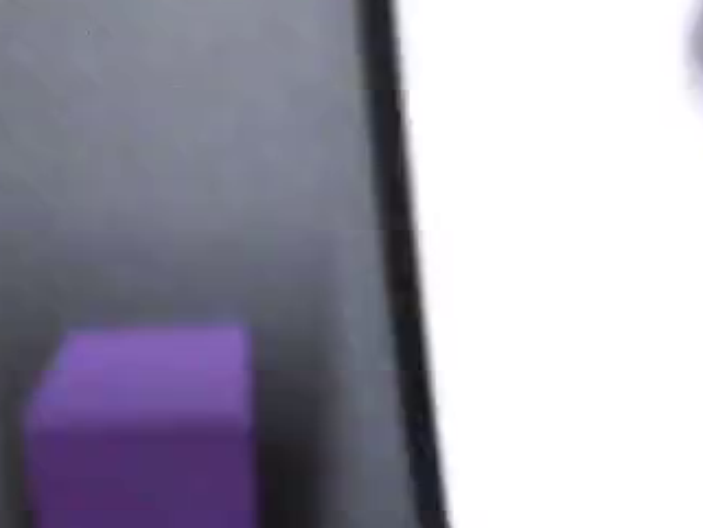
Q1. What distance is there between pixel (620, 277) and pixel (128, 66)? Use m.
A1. 0.073 metres

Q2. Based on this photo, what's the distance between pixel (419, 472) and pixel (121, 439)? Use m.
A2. 0.058 metres

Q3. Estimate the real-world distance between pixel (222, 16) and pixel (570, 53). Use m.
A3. 0.045 metres

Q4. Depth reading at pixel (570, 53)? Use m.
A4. 0.104 metres

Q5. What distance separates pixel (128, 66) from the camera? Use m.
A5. 0.096 metres

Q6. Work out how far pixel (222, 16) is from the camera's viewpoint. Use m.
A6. 0.096 metres

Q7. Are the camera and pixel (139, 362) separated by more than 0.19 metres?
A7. Nope

